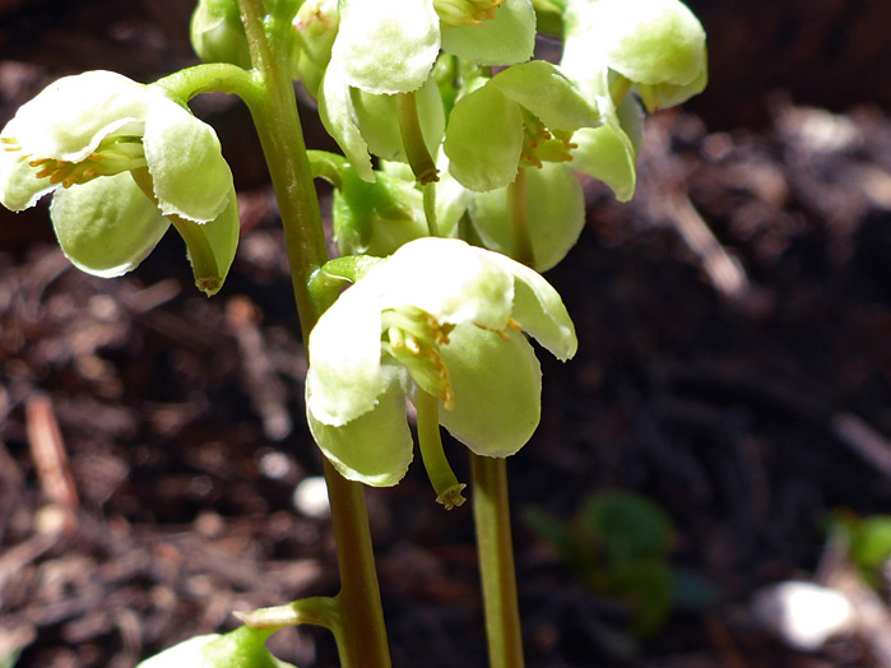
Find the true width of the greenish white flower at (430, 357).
Approximately 0.013 m
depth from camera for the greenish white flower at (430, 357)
Approximately 0.071 m
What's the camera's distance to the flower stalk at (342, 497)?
Approximately 0.076 m
